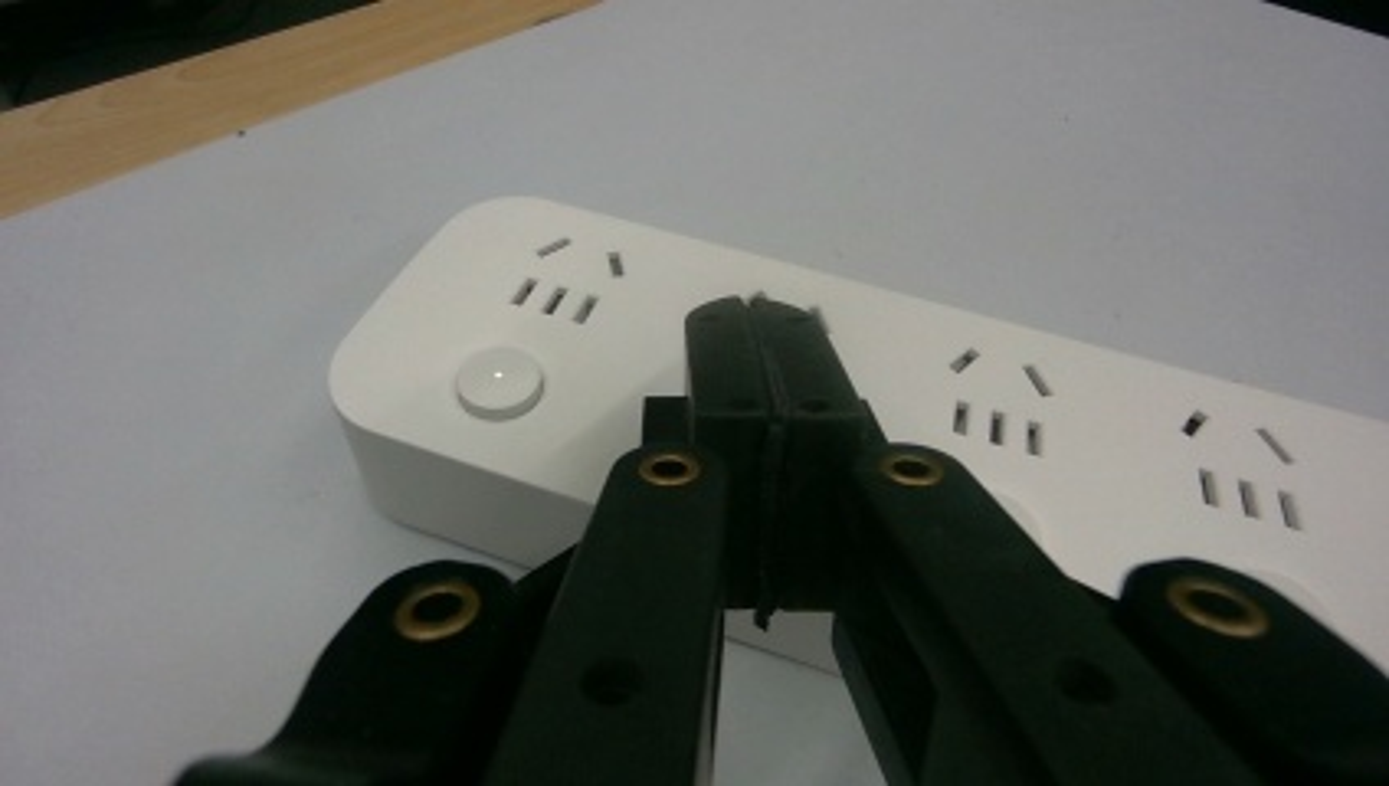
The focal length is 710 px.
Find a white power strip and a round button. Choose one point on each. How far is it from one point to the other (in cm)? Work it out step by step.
White power strip: at (1151, 463), depth ≈ 12.5 cm
Round button: at (499, 384), depth ≈ 12.4 cm
Offset across the image ≈ 11.6 cm
Depth offset = 12.5 - 12.4 = 0.1 cm
Total distance = sqrt(offset across the image^2 + depth offset^2) = sqrt(11.6^2 + 0.1^2) = 11.6 cm
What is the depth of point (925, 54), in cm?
28.3
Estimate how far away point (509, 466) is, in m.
0.116
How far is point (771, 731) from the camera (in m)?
0.122
